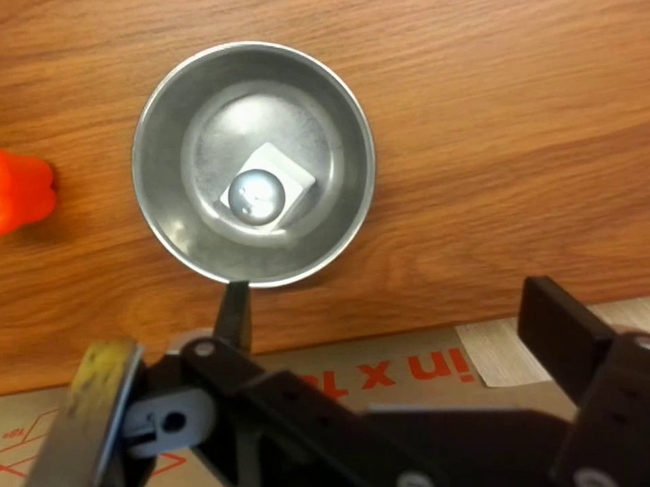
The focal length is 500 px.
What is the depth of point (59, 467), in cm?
8.2
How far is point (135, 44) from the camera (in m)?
0.279
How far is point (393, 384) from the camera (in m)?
0.292
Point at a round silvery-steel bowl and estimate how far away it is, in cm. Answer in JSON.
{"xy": [252, 129], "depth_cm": 28.2}
